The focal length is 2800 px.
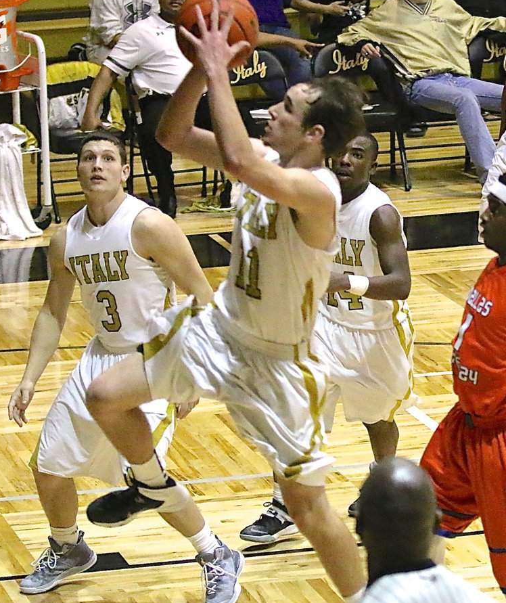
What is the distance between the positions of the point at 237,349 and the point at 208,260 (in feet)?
29.2

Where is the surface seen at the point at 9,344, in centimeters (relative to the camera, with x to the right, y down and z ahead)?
(-121, 22, 1393)

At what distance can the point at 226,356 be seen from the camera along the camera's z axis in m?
7.62

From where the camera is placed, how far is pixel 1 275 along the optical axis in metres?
16.3

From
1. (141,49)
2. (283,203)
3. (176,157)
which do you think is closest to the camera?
(283,203)

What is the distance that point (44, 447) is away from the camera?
28.9ft

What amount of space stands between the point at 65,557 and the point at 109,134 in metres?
1.39

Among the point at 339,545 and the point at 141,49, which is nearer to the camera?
the point at 339,545

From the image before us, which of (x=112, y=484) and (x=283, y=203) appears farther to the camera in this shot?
(x=112, y=484)

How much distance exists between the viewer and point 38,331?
9.07m

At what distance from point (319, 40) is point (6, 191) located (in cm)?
408

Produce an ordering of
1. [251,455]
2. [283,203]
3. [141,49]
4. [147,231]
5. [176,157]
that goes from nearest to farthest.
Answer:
[283,203], [147,231], [251,455], [141,49], [176,157]

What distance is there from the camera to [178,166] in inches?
853

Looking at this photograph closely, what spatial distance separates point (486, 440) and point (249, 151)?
1042 mm

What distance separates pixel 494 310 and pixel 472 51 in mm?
14227

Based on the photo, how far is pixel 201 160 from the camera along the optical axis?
7.94m

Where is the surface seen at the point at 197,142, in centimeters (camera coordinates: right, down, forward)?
(-16, -45, 789)

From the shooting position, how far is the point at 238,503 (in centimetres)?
1026

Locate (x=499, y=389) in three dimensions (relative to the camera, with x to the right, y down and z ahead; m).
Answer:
(0.63, 0.22, 7.13)

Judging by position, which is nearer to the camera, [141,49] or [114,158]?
[114,158]

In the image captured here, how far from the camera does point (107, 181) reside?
889 cm

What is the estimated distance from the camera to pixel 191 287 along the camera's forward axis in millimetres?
8525

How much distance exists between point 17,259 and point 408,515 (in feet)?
42.1
